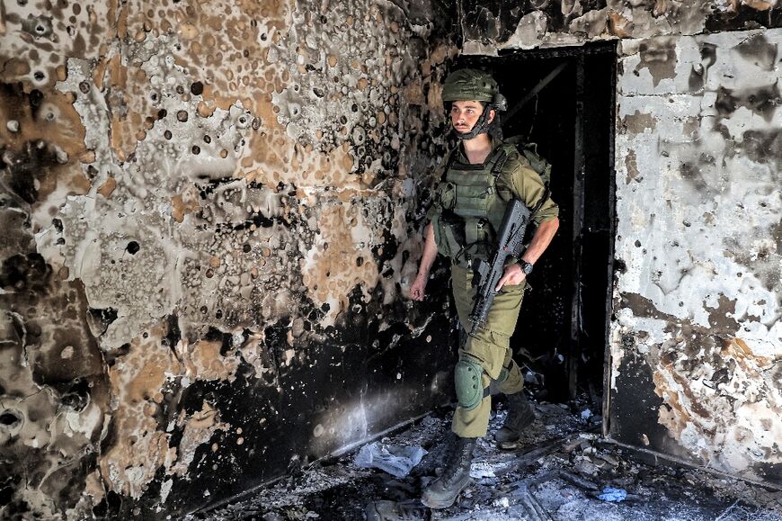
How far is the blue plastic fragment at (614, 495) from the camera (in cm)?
251.2
